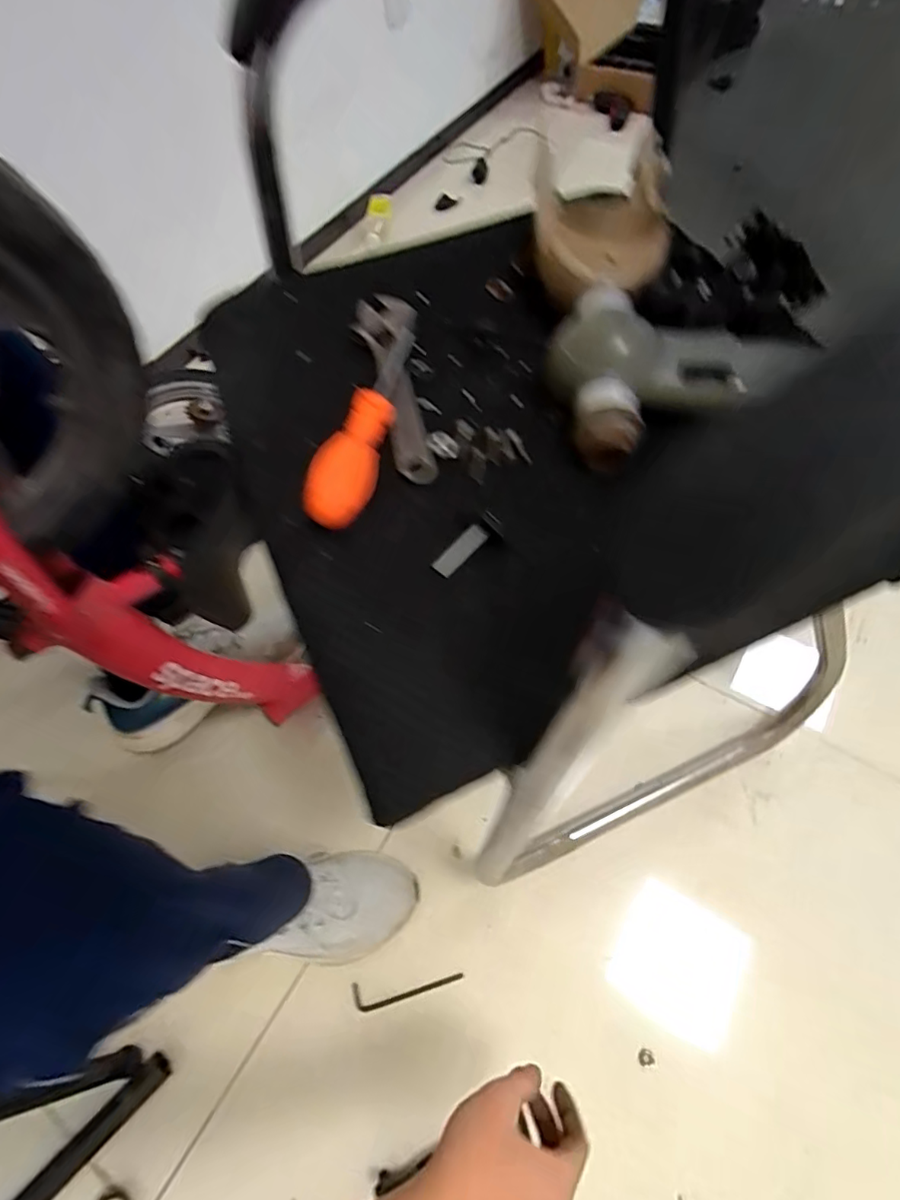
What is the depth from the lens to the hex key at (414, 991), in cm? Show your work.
Edge pixels: (350, 990), (463, 979)
Actual span parallel to the image plane ≈ 12.5 cm
Span in the image = √((463 - 350)² + (990 - 979)²) = 114 px
Focal length ≈ 550 px
Depth = focal length · actual span / span in the image = 550 · 12.5 / 114 = 60.3 cm
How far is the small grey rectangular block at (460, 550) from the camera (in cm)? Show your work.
Edge pixels: (438, 573), (483, 528)
Actual span parallel to the image plane ≈ 3.8 cm
Span in the image = √((483 - 438)² + (573 - 528)²) = 64 px
Depth = focal length · actual span / span in the image = 550 · 3.8 / 64 = 32.7 cm
